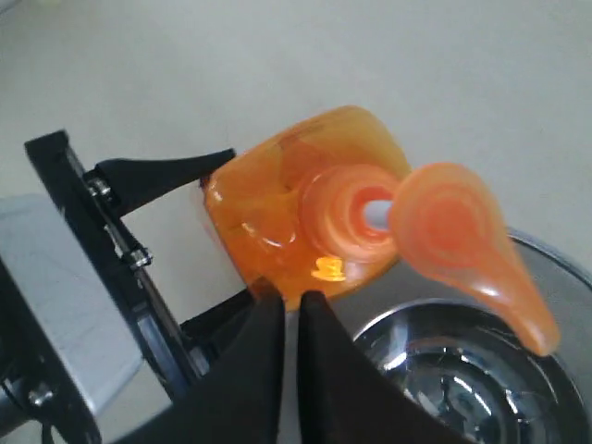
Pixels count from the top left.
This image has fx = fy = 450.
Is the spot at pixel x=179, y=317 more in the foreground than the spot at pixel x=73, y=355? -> No.
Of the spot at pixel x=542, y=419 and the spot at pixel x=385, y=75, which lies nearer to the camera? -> The spot at pixel x=542, y=419.
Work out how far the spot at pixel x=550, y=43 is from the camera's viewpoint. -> Approx. 0.418 m.
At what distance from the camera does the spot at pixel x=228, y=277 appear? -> Approx. 0.383 m.
